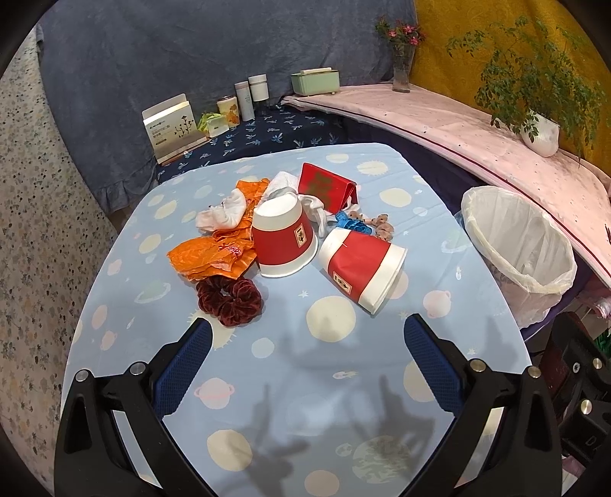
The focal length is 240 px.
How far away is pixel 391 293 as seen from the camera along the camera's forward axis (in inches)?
9.84

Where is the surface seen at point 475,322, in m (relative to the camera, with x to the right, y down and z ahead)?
(0.190, 0.083, 0.205)

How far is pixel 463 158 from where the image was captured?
16.44 inches

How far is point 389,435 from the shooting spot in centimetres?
14.8

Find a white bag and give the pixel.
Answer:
[519,252]

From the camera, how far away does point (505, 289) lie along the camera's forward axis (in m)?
0.237

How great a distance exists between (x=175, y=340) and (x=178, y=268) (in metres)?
0.093

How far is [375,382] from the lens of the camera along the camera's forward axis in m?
0.186

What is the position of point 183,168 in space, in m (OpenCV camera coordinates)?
(-0.391, -0.253, 0.647)

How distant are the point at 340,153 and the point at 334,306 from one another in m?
0.379

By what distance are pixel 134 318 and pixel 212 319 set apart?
13.8cm

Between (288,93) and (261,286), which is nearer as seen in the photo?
(261,286)

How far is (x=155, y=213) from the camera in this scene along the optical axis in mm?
448

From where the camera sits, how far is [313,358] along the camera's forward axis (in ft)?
0.697

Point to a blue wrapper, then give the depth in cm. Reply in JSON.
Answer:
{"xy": [353, 224], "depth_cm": 28.5}

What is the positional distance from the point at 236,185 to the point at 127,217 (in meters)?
0.844

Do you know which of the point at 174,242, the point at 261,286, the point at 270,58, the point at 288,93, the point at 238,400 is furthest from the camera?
the point at 288,93

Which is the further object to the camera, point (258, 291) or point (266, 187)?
point (266, 187)

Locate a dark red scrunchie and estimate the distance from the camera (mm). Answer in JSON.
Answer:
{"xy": [229, 296], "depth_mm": 255}

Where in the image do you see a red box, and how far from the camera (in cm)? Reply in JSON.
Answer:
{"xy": [328, 187], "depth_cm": 32.8}

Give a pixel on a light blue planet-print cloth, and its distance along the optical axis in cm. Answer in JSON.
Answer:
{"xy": [290, 382], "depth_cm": 19.7}

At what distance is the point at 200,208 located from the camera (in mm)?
417
